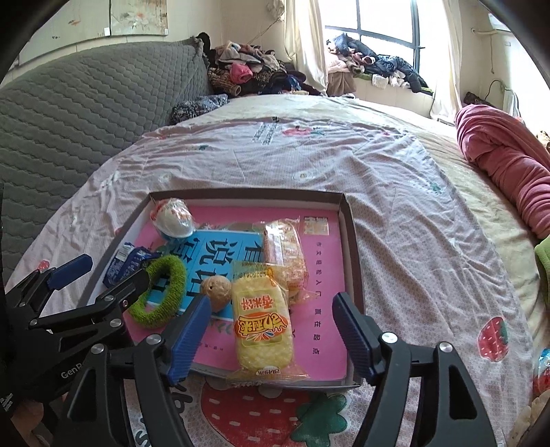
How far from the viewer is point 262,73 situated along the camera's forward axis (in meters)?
1.275

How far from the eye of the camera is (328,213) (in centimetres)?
27.7

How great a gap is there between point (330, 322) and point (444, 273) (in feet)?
0.544

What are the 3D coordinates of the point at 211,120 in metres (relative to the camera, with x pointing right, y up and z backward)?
(-0.265, 0.513, -0.768)

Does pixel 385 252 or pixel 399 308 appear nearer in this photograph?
pixel 399 308

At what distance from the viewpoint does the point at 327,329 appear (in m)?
0.175

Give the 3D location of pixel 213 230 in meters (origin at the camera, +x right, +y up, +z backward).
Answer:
(-0.079, 0.014, -0.273)

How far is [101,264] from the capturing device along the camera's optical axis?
21.1 cm

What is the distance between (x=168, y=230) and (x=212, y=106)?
1076 mm

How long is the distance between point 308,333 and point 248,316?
66mm

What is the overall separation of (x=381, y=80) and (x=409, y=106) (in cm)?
49.8

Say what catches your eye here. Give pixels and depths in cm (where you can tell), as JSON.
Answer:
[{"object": "wrapped white egg toy", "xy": [173, 218], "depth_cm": 22.8}, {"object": "shallow box lid", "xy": [350, 240], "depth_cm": 22.3}, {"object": "rolled pink blanket", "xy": [505, 165]}, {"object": "walnut", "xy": [216, 292], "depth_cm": 18.0}, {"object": "yellow rice-cracker pack", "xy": [262, 326], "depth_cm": 13.7}, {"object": "fuzzy green ring", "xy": [161, 292]}]

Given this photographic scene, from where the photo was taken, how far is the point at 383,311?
182mm

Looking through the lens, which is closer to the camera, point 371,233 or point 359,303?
point 359,303

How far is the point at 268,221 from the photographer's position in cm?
27.6

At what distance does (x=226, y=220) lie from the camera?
28.4cm

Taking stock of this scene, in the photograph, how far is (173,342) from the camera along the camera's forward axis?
7.1 centimetres

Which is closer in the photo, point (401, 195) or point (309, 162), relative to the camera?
point (401, 195)
